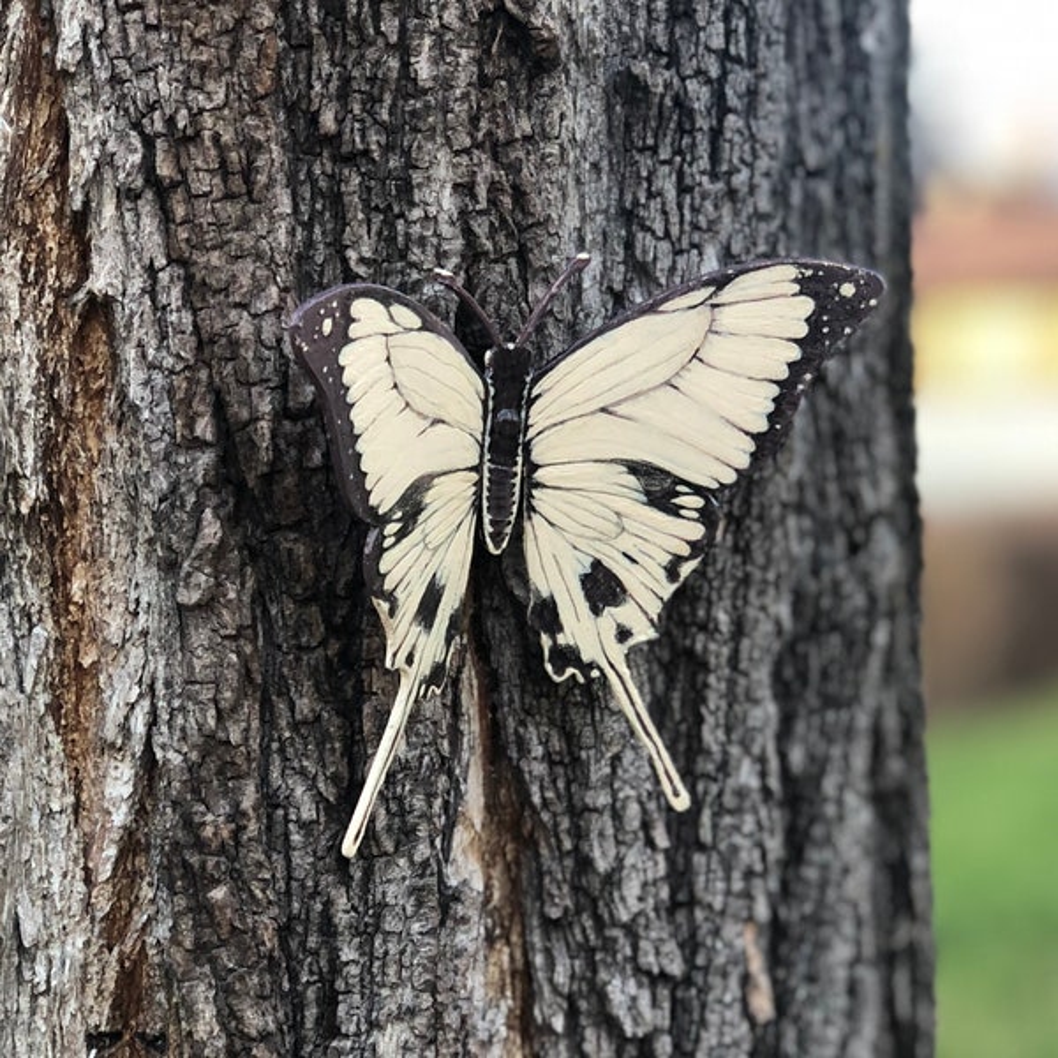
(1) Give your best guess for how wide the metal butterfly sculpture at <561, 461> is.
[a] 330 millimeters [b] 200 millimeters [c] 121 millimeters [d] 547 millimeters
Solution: b
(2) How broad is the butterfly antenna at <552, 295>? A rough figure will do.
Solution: 4 millimeters
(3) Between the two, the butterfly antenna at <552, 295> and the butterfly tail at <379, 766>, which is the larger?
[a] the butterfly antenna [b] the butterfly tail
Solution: b
